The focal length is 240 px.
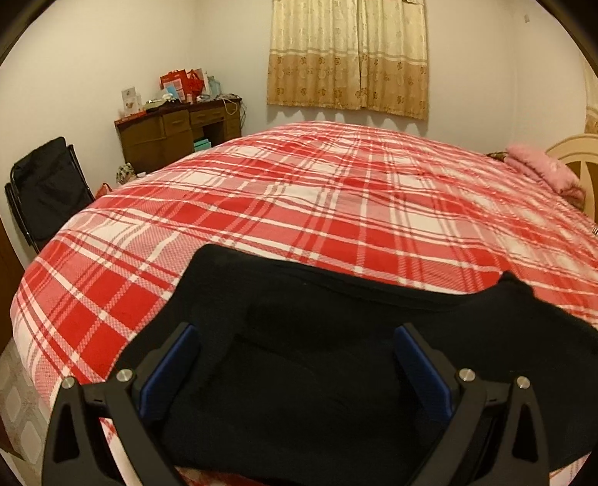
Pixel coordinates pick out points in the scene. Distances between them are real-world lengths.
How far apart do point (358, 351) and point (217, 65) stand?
2.815 meters

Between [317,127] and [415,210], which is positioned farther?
[317,127]

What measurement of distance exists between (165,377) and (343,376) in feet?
0.266

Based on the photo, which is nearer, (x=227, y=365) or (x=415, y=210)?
(x=227, y=365)

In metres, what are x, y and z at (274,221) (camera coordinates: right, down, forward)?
(-0.025, -0.021, 0.238)

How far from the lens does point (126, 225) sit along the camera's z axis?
0.665ft

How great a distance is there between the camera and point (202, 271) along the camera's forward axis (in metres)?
0.142

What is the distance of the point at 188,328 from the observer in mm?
96

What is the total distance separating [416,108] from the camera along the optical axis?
5.487 feet

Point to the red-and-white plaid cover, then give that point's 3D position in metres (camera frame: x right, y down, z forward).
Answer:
(340, 195), at (0.055, -0.063, 0.308)

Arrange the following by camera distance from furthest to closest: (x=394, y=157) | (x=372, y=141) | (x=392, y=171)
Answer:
(x=372, y=141) > (x=394, y=157) > (x=392, y=171)

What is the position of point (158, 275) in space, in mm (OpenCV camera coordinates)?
(-107, 23, 156)

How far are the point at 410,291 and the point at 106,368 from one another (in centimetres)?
20.4

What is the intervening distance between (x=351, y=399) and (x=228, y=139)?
2371 millimetres

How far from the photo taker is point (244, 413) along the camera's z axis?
0.082 metres

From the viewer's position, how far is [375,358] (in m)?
0.107

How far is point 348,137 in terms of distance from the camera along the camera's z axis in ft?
2.457

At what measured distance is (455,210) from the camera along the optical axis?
0.977ft
